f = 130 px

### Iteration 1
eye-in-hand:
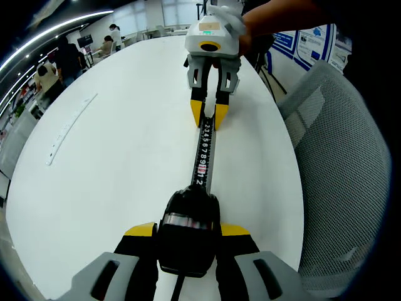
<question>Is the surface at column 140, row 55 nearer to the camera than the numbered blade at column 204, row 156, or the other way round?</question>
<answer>the numbered blade at column 204, row 156</answer>
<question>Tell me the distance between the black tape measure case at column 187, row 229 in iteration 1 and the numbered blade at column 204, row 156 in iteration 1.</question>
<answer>5.1 in</answer>
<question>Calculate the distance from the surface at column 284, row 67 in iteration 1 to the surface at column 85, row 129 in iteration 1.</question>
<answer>95.6 in</answer>

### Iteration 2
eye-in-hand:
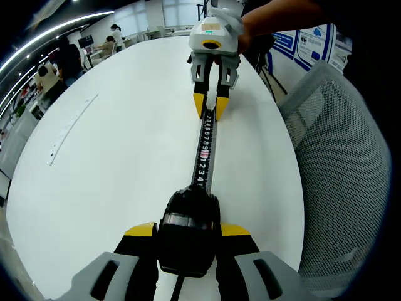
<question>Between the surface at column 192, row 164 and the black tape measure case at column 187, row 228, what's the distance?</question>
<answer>4.9 in</answer>
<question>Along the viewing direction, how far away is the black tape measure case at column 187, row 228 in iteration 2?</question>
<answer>3.3 in</answer>

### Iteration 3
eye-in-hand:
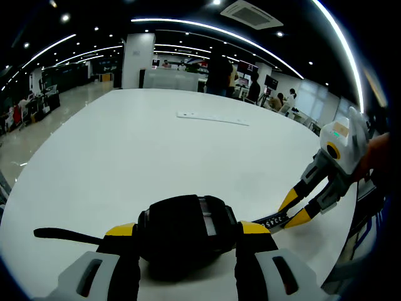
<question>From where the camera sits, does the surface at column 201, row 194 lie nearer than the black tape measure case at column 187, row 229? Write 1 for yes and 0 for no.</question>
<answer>0</answer>

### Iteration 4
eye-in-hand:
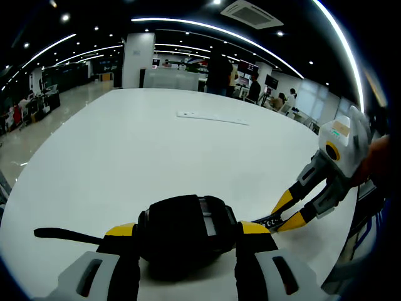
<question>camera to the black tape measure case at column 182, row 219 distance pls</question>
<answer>3.1 in</answer>
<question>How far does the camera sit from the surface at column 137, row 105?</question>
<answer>18.3 in</answer>
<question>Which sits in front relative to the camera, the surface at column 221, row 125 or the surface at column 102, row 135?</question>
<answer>the surface at column 102, row 135</answer>
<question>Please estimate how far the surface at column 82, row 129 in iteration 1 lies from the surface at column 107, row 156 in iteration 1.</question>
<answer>7.0 in</answer>
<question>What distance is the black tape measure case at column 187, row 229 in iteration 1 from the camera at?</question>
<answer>3.3 in</answer>
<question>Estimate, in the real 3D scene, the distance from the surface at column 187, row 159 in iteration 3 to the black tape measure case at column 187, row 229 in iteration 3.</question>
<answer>7.4 in</answer>
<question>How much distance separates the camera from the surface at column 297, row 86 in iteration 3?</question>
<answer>157.4 in</answer>
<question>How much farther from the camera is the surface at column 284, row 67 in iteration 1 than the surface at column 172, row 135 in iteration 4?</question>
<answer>40.5 in</answer>
